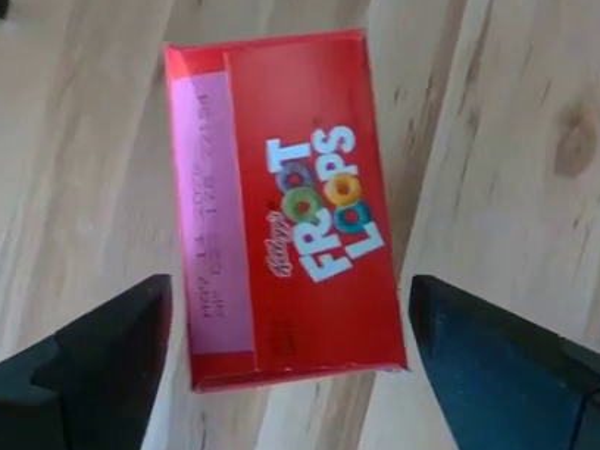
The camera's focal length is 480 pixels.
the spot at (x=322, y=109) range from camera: 95 millimeters
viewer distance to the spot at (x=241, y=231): 93 millimeters
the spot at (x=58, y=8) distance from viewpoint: 207 millimeters
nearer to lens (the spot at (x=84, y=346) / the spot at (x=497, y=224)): the spot at (x=84, y=346)
